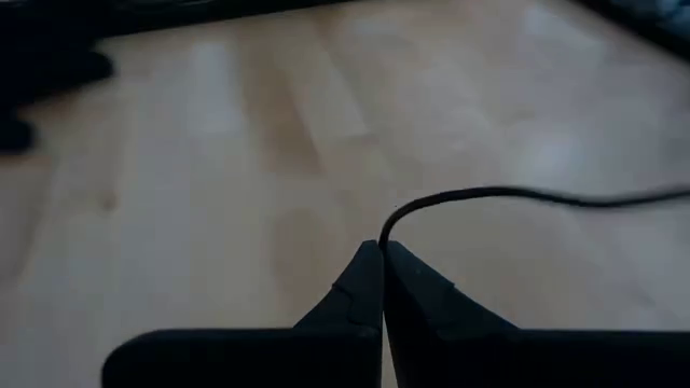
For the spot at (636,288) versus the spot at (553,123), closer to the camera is the spot at (636,288).
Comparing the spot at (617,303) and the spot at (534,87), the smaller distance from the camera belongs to the spot at (617,303).
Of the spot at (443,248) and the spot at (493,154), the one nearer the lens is the spot at (443,248).
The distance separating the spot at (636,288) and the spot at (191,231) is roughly 9.4 inches.
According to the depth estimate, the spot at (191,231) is 8.0 inches from the camera.
